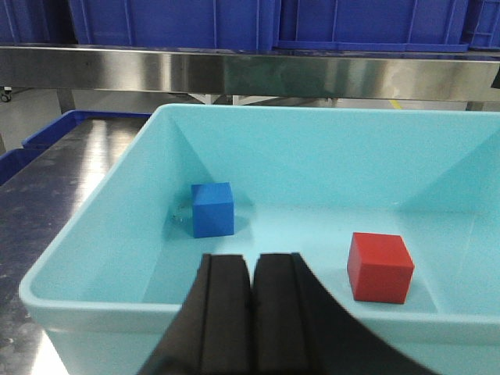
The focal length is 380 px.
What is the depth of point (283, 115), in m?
0.35
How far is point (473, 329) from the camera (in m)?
0.15
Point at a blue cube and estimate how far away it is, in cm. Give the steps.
Position in the image: (212, 208)
Edges: (211, 183), (214, 236)
Size in pixels = √((214 − 211)² + (236 − 183)²) = 53 px
True size ≈ 4.8 cm
Depth = focal length × true size / size in pixels = 380 × 4.8 / 53 = 34.4 cm
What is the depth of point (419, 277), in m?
0.29
